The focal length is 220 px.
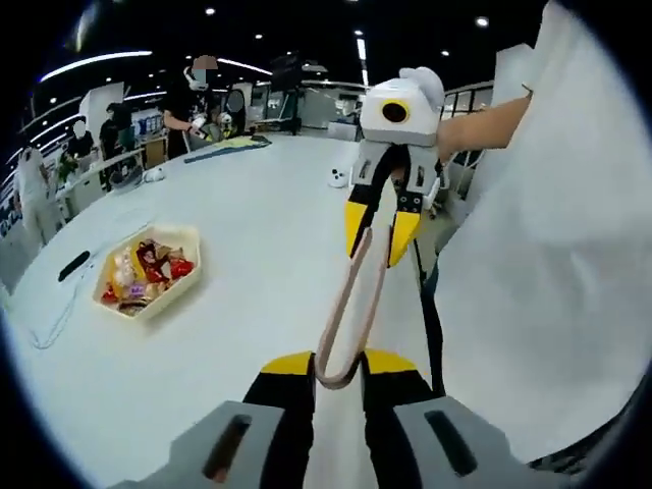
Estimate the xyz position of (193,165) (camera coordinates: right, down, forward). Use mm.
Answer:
(-613, -373, 746)

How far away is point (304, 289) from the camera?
269 mm

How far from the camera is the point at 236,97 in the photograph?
4.968 ft

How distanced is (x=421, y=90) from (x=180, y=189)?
656mm

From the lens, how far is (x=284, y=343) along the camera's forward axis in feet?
0.669

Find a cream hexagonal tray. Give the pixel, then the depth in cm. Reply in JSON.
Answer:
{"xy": [153, 306], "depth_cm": 17.7}

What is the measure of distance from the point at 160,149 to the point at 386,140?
4.748 m

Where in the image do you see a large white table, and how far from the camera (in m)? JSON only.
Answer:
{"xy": [234, 234], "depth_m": 0.352}

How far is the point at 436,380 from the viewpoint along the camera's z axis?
176mm

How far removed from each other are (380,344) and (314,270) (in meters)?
0.139

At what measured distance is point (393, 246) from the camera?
0.171m

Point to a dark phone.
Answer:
(73, 265)

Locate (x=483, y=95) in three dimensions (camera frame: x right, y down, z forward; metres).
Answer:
(3.048, -3.153, 2.676)

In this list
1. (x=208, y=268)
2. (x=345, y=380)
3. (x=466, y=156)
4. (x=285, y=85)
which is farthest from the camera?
(x=466, y=156)

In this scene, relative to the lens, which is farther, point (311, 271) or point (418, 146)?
point (311, 271)

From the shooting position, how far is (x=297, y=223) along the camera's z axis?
0.403m

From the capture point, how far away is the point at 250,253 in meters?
0.317

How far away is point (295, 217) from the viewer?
420 millimetres

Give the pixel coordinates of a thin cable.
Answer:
(56, 323)

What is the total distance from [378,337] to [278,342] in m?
0.107

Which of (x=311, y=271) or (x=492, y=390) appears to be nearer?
(x=492, y=390)
